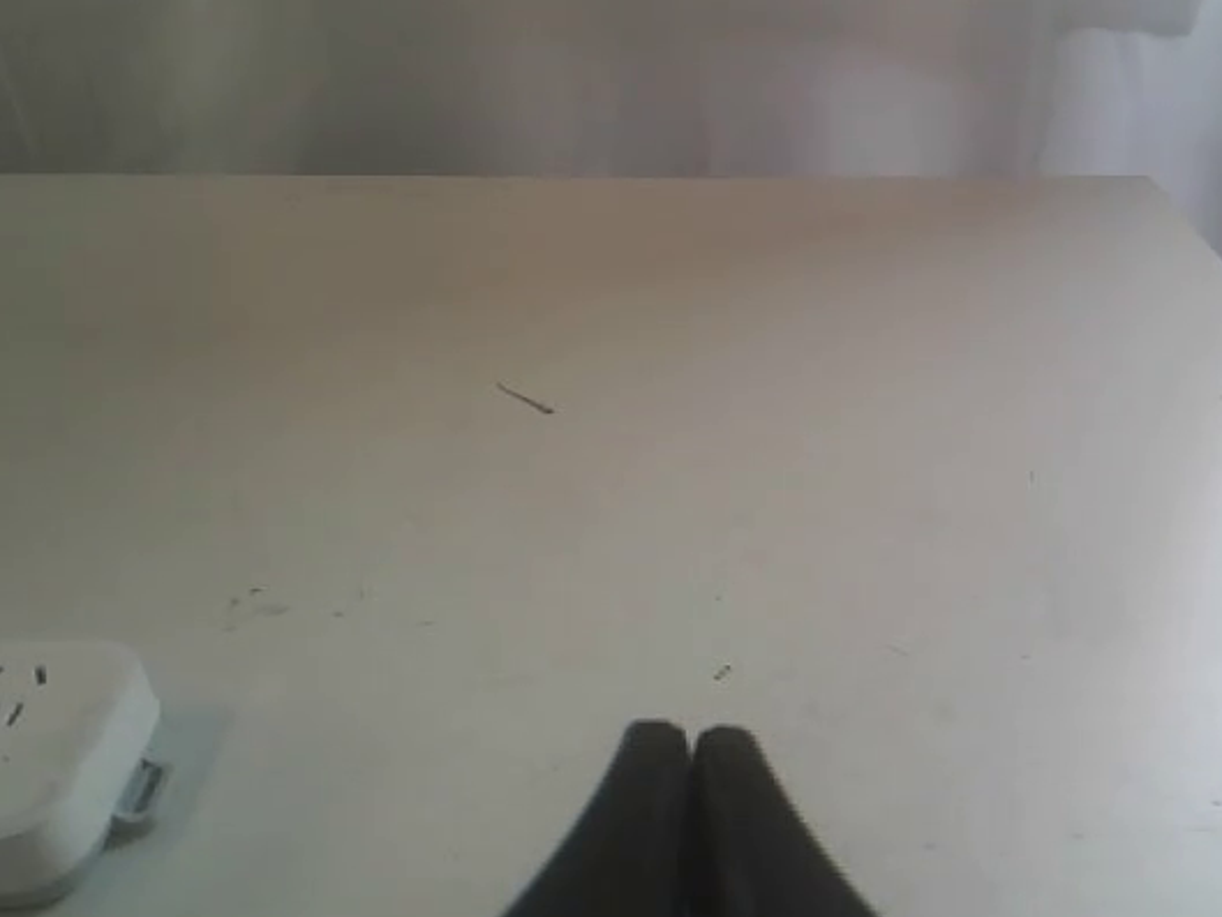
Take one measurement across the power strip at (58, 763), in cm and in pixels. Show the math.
True span ≈ 6.8 cm
Edges: (58, 643), (58, 897)
Span in pixels = 897 - 643 = 254 px
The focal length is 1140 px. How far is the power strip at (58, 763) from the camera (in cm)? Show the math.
Distance = focal length * true span / span in pixels = 1140 * 6.8 / 254 = 30.5 cm
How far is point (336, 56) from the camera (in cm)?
67.4
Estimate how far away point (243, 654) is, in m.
0.36
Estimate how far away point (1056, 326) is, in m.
0.52
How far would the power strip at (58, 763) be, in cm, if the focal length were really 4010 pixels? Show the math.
Distance = focal length * true span / span in pixels = 4010 * 6.8 / 254 = 107.4 cm
